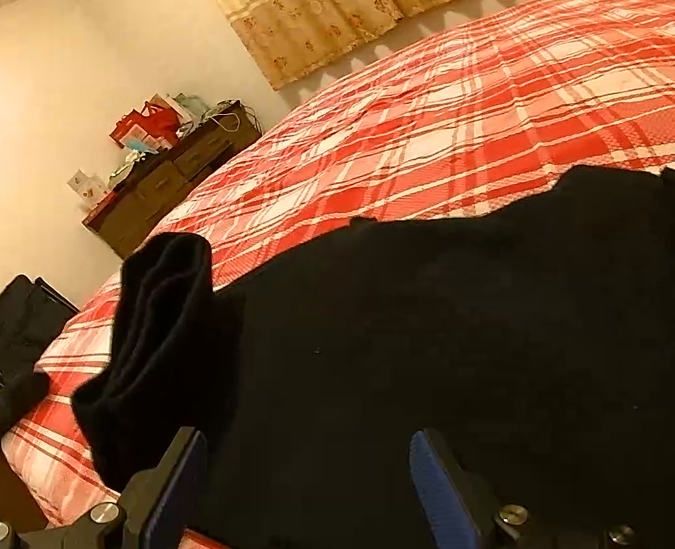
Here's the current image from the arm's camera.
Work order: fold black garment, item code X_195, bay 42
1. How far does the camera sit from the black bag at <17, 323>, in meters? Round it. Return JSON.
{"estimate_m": 1.5}
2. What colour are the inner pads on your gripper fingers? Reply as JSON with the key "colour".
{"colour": "blue"}
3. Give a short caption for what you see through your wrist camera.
Black cloth on a bed in a bedroom
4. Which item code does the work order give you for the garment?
X_195
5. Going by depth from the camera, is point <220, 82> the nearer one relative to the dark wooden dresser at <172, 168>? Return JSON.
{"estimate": false}
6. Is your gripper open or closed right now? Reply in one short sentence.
My gripper is open.
